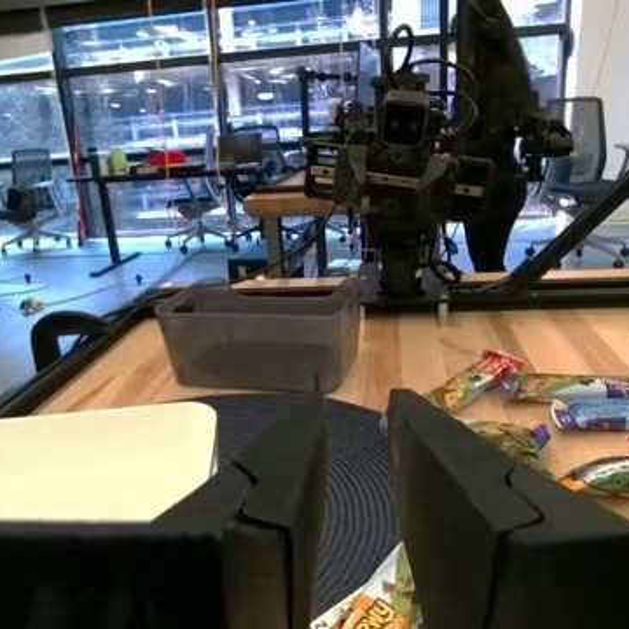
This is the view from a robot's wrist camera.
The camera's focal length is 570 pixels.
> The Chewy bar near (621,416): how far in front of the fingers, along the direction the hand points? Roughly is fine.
Around 297 mm
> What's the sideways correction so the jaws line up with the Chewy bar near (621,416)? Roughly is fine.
237 mm to the right
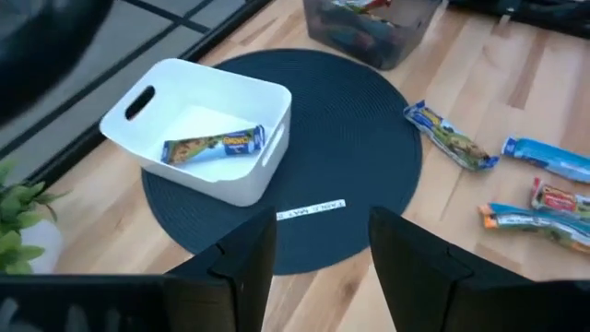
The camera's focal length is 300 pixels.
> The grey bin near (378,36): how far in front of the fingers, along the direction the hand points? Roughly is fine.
Around 391 mm
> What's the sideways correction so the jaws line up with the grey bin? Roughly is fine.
110 mm to the right
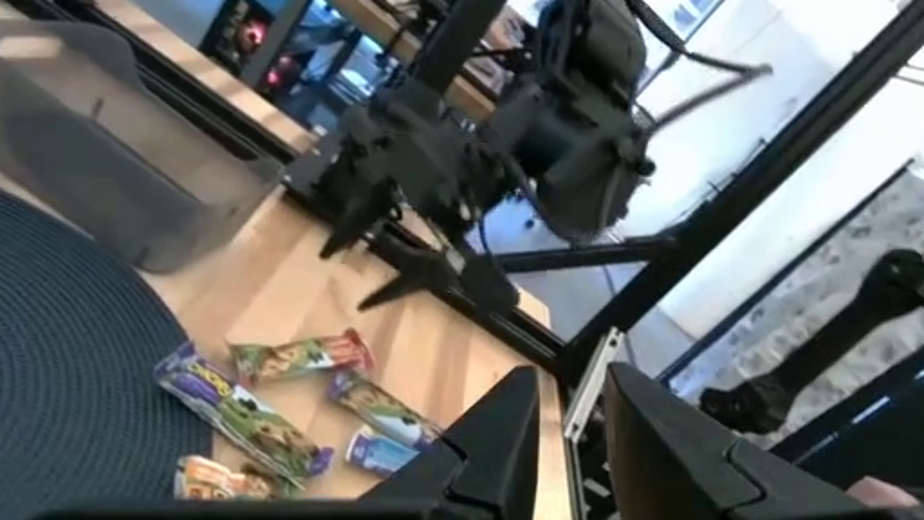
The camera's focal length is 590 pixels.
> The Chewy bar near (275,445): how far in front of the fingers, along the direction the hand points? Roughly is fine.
Around 236 mm
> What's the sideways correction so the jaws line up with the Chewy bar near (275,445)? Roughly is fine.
177 mm to the left
